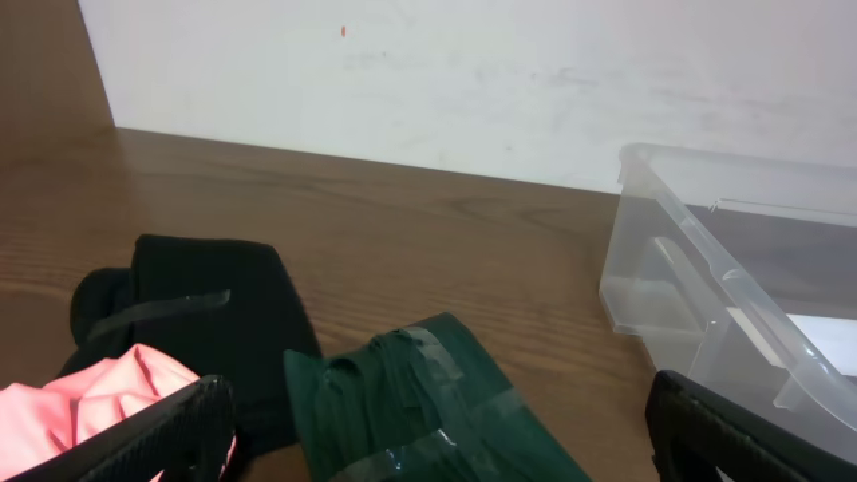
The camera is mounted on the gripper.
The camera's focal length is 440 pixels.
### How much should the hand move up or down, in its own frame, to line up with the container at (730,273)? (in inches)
1.3 inches down.

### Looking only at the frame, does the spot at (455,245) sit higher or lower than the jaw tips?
Higher.

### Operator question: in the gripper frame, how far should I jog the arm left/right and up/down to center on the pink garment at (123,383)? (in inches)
5.9 inches left, 3.3 inches down.

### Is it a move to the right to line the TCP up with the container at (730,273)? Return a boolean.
True

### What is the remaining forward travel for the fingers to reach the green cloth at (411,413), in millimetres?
90 millimetres.

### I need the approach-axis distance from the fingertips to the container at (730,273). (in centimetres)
10.9 centimetres.

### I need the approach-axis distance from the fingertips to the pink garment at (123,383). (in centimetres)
8.8 centimetres.

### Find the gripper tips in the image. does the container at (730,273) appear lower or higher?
Higher.

